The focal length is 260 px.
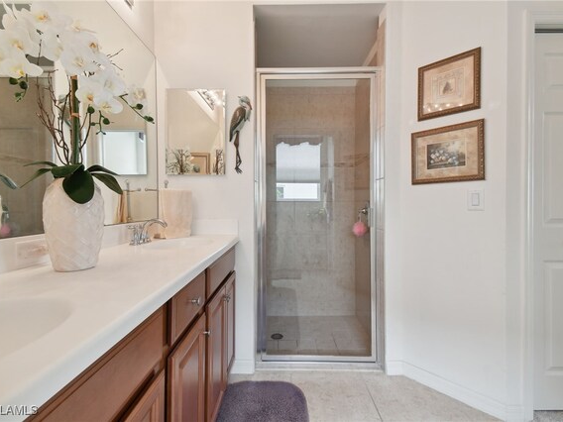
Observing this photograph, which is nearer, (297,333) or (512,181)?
(512,181)

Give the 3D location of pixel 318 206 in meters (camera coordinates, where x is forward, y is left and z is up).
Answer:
(2.41, -0.35, 0.04)

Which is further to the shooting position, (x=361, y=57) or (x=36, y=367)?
(x=361, y=57)

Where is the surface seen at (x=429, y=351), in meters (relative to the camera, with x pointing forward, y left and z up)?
(1.68, -0.97, -0.92)

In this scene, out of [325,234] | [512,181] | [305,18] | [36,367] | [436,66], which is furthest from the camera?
[325,234]

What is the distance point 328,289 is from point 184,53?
2232mm

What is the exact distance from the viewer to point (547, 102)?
142cm

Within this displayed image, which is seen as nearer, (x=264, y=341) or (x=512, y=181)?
(x=512, y=181)

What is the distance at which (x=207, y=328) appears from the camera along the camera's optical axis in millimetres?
1127

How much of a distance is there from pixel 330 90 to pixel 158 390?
7.25 feet

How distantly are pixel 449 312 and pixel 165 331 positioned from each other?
1627 millimetres

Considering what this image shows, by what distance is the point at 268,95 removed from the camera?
80.0 inches

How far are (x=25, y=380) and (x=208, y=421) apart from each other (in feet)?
3.45

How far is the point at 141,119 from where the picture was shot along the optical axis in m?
1.69

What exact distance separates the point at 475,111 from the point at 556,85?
43 centimetres

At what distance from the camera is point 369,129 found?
79.8 inches

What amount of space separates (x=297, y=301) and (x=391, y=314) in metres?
0.85

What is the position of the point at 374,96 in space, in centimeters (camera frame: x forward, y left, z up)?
(196, -71, 87)

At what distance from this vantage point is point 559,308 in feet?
4.72

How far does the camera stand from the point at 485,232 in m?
1.45

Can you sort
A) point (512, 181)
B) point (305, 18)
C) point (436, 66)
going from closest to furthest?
point (512, 181) → point (436, 66) → point (305, 18)

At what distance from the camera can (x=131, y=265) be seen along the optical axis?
0.93 metres

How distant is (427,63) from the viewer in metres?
1.68
